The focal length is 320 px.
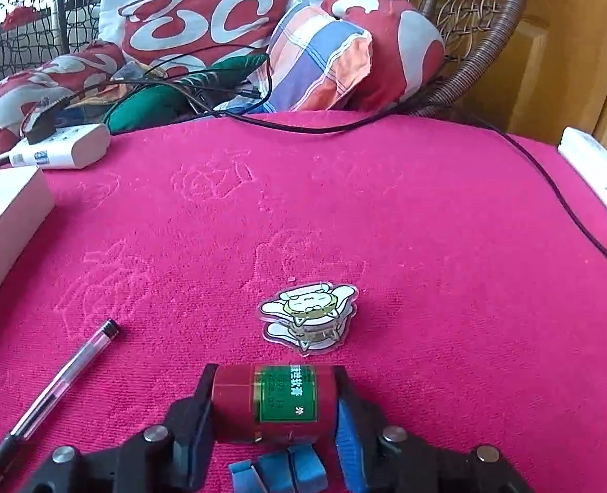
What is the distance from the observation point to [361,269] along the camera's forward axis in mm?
167

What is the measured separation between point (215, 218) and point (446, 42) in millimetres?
406

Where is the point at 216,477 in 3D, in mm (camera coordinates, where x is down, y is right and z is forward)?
(87, -32, 95)

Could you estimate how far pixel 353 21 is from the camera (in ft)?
0.895

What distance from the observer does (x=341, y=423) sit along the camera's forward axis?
0.290ft

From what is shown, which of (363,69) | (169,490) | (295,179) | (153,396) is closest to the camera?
(169,490)

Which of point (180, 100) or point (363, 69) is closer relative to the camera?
point (363, 69)

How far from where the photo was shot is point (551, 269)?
0.563 feet

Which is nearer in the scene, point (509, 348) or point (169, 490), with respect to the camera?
point (169, 490)

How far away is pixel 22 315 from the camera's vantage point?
0.447 feet

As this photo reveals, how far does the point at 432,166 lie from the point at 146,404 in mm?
251

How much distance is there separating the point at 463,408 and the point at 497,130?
299 mm

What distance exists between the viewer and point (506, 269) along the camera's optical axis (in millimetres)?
170

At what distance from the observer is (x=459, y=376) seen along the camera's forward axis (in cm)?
12.6

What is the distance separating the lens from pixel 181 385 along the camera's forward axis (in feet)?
0.396

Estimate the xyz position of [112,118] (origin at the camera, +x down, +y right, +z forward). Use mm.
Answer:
(-180, -247, 349)

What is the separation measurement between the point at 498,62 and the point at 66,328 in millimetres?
679
